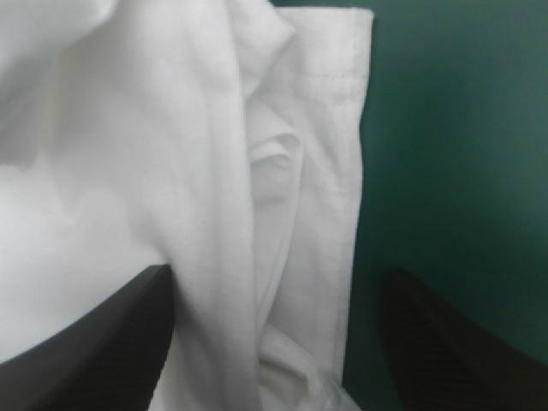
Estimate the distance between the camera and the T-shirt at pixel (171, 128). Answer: 12.1 cm
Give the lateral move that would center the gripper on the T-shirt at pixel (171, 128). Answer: Left: 3.0 cm
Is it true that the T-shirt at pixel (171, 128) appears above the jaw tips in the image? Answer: Yes
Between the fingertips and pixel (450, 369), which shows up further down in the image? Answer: Pixel (450, 369)
